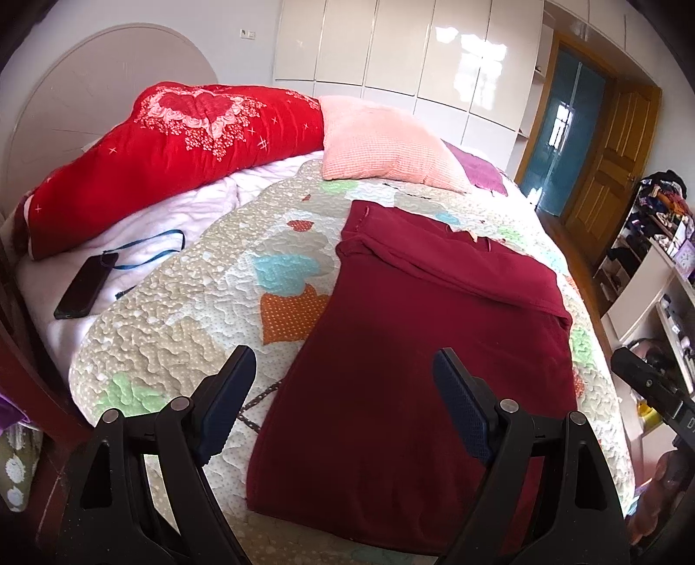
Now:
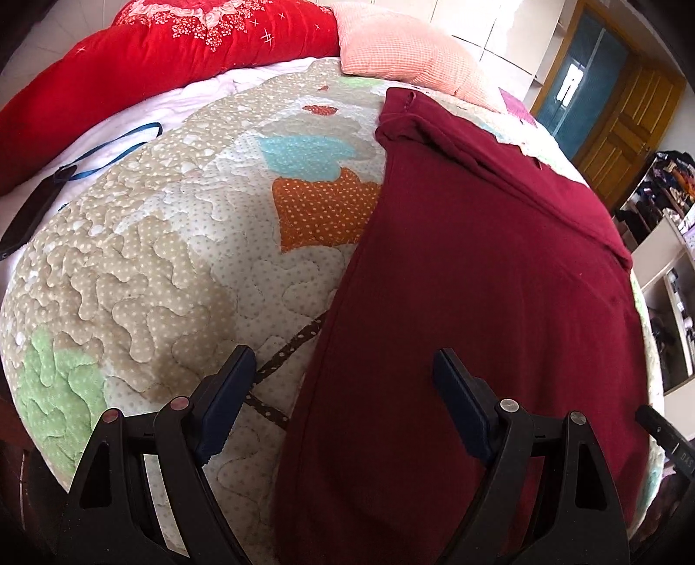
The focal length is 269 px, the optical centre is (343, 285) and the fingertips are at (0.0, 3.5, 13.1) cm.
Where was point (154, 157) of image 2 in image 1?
[183, 267]
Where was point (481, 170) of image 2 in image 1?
[416, 271]
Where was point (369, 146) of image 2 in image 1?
[330, 260]
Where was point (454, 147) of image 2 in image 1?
[392, 258]
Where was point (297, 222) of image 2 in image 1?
[273, 327]
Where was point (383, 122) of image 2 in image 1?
[341, 240]
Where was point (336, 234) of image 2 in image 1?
[294, 334]
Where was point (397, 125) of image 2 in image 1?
[349, 244]
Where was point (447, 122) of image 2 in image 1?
[392, 233]
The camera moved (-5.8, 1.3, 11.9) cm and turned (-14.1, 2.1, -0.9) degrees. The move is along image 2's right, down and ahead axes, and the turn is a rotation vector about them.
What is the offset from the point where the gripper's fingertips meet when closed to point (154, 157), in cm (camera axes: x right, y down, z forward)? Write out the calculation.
Same point in image 1: (183, 267)
Lens distortion: too large to triangulate
Depth by eye: about 18.3 cm
Right of the camera: about -17.5 cm
Down from the camera: about -11.8 cm
From the fingertips = (right, down, depth) - fingertips = (-17.5, -11.8, 18.3) - (0.0, 3.5, 13.1) = (-17.5, -15.3, 5.2) cm
If I closed now, would that point be between the fingertips? no
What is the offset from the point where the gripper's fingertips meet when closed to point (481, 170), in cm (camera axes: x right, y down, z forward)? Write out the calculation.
Same point in image 1: (416, 271)
Lens distortion: too large to triangulate
Depth by eye: about 23.5 cm
Right of the camera: about 14.4 cm
Down from the camera: about -12.0 cm
From the fingertips = (right, down, depth) - fingertips = (14.4, -12.0, 23.5) - (0.0, 3.5, 13.1) = (14.4, -15.5, 10.4) cm
If I closed now, would that point be between the fingertips? no
